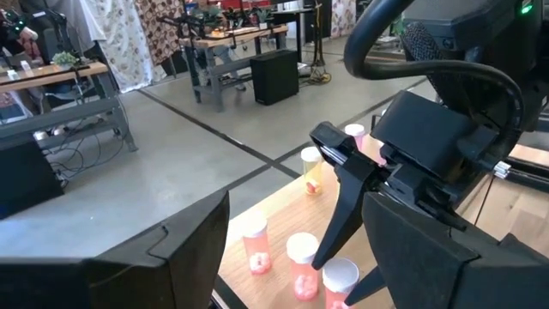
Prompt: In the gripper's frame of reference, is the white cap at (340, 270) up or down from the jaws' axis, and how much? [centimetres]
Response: The TCP, moving up or down in the end effector's frame to center on the white cap at (340, 270), needs to go 9.5 cm down.

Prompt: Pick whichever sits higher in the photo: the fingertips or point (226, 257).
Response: In the photo, the fingertips appear higher than point (226, 257).

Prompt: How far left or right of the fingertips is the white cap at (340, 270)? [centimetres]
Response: For the white cap at (340, 270): 3.7 cm to the right.

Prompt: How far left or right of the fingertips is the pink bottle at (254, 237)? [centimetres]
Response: For the pink bottle at (254, 237): 3.0 cm to the left.

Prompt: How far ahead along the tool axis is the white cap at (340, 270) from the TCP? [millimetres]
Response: The white cap at (340, 270) is 68 mm ahead.

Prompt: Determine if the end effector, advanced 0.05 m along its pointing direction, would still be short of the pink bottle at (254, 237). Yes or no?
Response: yes

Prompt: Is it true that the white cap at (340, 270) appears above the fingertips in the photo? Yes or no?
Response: No.

